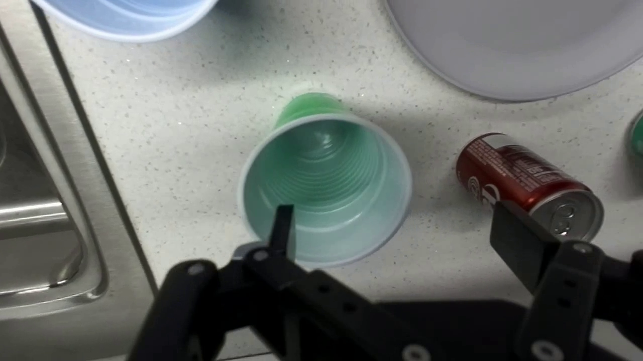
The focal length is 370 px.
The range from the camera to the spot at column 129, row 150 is 299 millimeters.
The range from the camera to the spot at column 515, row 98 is 299 millimeters.
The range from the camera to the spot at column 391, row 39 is 274 millimeters.
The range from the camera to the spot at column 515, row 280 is 395 millimeters.
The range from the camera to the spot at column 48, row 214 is 368 millimeters.
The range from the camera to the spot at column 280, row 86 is 283 millimeters.
